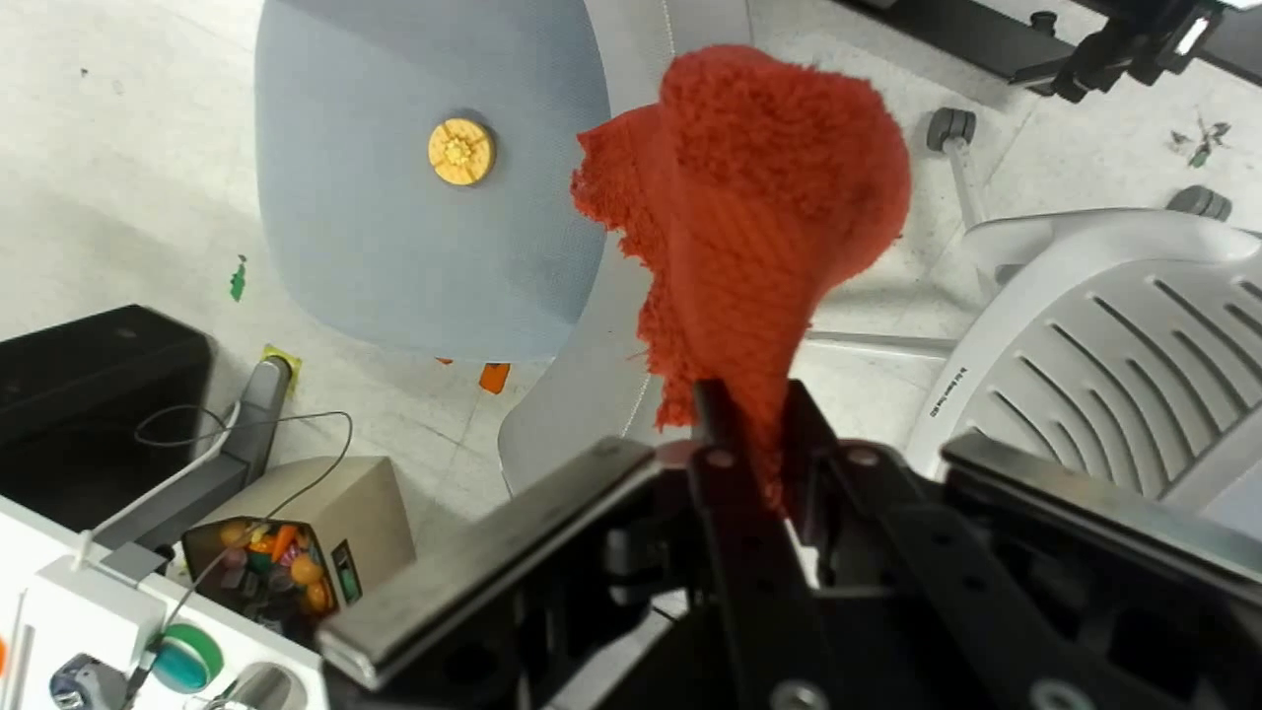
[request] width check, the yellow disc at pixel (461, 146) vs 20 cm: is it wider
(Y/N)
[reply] N
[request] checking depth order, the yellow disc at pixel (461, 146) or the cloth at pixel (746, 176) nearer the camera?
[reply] the cloth
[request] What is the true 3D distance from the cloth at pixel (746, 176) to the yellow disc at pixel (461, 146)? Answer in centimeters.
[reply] 72.8 cm
